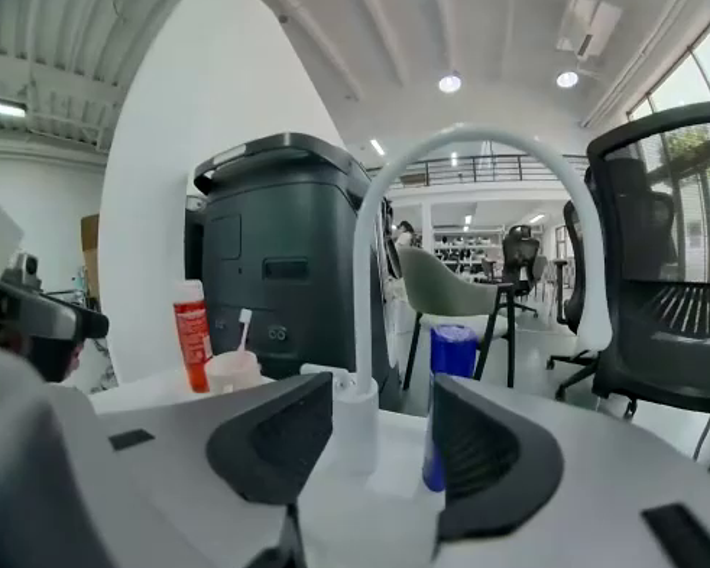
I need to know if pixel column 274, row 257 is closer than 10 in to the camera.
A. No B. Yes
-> A
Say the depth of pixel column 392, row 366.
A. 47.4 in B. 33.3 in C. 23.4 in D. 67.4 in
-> B
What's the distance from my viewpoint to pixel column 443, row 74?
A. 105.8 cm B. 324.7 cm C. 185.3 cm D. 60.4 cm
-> B
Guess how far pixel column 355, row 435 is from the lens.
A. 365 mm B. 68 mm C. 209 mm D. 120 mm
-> C
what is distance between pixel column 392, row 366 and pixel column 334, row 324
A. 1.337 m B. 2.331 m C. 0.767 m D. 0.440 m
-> D
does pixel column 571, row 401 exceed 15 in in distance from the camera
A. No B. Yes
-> B
